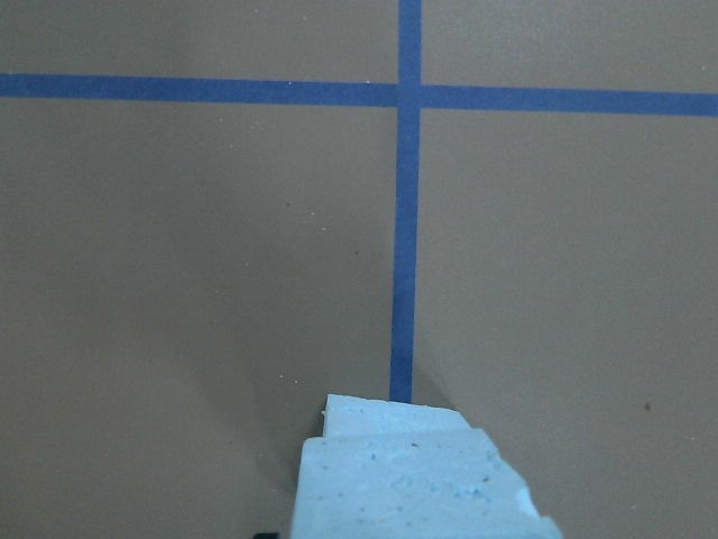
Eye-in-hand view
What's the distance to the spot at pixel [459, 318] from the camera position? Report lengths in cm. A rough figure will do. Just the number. 23
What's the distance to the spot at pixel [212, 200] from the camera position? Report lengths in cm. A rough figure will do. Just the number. 23
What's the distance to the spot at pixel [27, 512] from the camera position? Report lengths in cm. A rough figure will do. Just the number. 23
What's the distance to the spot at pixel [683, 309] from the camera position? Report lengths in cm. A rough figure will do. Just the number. 24
